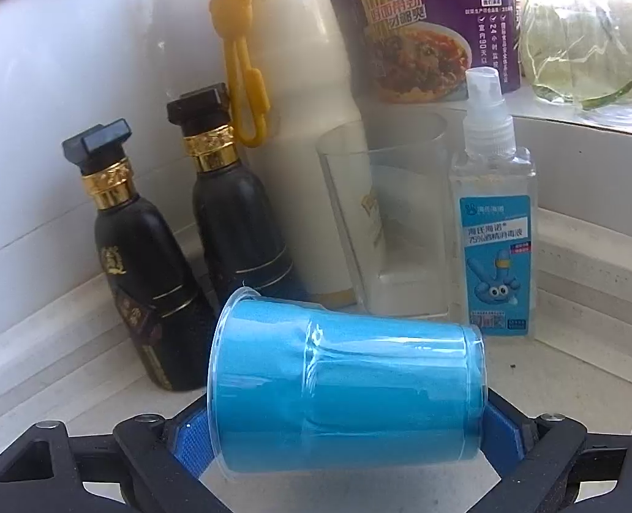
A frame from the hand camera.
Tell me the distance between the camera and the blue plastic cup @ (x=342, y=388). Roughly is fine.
10 cm
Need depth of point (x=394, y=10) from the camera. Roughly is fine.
24 cm
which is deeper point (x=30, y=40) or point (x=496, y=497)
Point (x=30, y=40)
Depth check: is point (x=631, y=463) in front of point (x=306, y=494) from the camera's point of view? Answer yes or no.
Yes
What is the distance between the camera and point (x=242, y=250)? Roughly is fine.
23 cm
